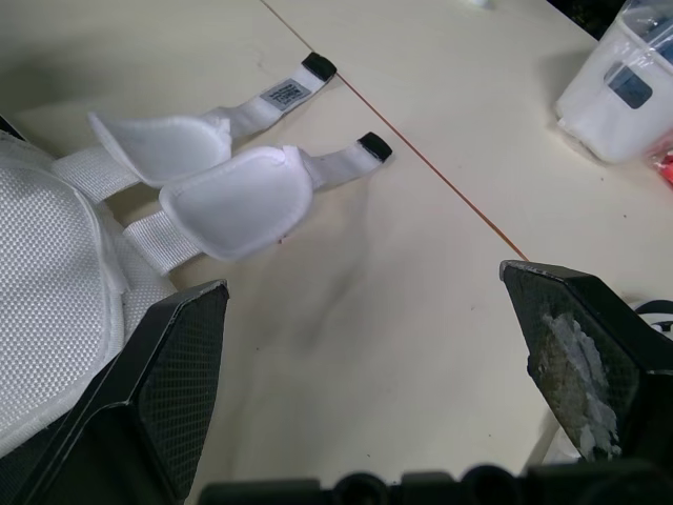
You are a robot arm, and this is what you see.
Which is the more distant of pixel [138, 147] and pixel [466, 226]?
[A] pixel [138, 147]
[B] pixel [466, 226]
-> B
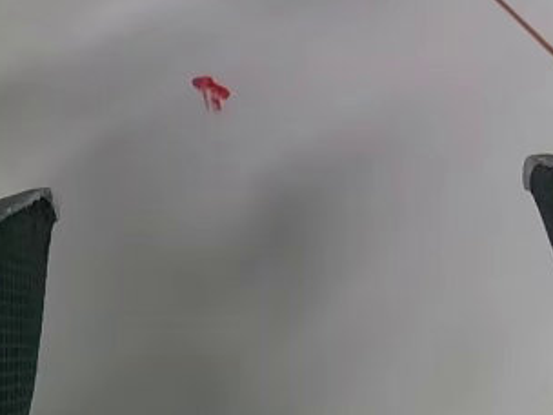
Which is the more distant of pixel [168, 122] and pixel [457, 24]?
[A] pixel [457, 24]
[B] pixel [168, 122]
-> A
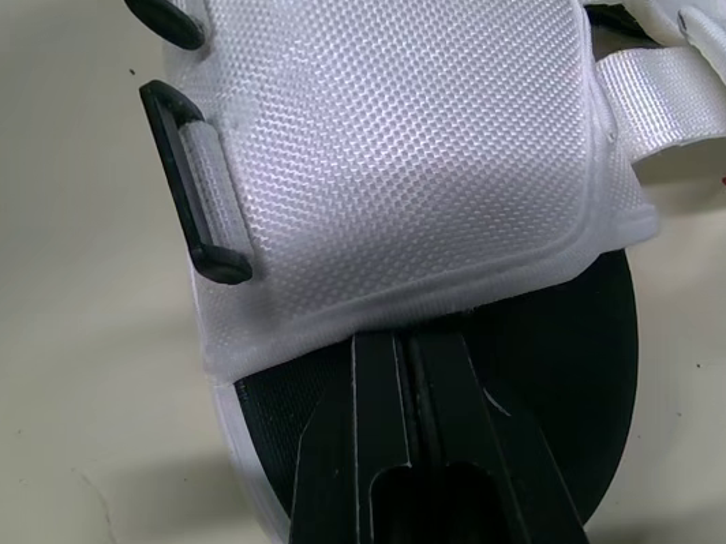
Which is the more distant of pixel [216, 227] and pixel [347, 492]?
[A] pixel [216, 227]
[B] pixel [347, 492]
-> A
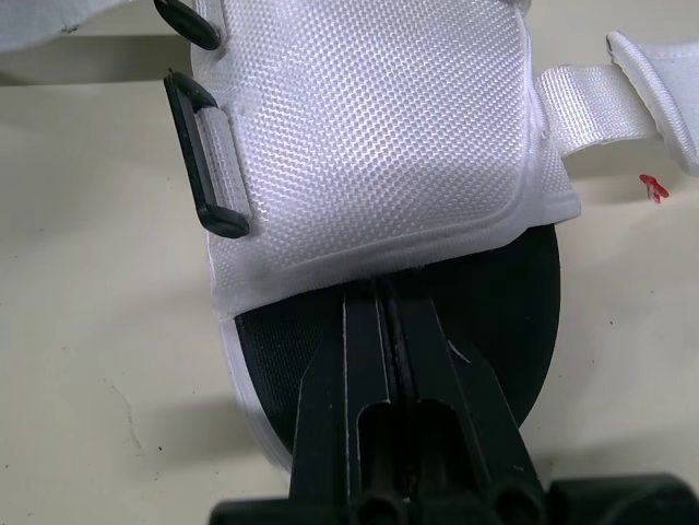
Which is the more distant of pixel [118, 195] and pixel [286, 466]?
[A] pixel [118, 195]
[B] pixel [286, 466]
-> A
